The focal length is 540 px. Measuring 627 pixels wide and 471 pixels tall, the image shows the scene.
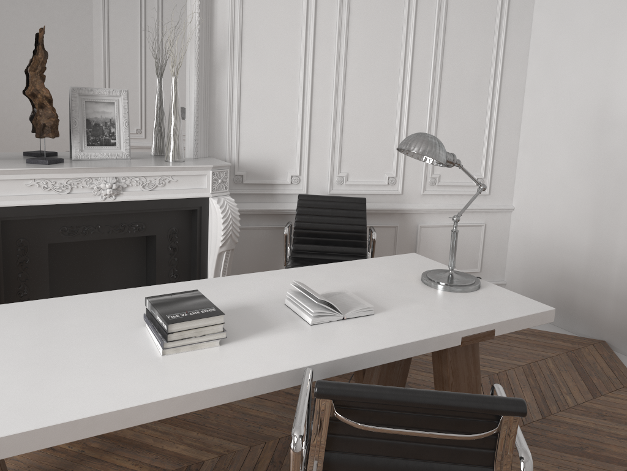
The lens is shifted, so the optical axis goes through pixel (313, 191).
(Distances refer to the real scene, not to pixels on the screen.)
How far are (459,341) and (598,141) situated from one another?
2.47 meters

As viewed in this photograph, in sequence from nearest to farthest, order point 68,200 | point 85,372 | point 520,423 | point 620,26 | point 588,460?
1. point 85,372
2. point 588,460
3. point 520,423
4. point 68,200
5. point 620,26

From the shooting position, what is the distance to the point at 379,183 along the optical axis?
162 inches

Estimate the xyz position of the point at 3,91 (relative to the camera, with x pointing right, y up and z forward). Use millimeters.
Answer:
(-1749, 566, 3058)

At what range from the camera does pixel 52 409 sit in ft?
4.51

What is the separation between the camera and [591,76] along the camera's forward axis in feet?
12.5

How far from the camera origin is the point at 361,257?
12.1 ft

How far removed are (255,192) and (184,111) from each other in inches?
29.7

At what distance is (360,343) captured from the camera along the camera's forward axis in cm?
184

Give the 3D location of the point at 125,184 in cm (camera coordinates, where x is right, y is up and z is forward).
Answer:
(-108, 4, 311)

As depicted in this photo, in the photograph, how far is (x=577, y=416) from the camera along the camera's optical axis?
283 centimetres

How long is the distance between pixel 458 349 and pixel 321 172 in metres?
2.08

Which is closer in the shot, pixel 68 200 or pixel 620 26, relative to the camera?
pixel 68 200

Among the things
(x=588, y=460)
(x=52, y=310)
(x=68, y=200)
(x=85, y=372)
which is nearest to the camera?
(x=85, y=372)

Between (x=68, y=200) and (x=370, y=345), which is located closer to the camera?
(x=370, y=345)

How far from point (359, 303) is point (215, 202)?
4.90ft

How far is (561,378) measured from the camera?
10.6ft

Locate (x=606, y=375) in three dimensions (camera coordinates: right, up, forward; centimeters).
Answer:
(179, -112, 331)

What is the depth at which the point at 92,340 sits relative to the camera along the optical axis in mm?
1775

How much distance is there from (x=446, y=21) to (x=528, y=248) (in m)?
1.89

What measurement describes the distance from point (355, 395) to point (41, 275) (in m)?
2.48

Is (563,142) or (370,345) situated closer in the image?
(370,345)

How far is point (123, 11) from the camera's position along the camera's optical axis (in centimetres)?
330
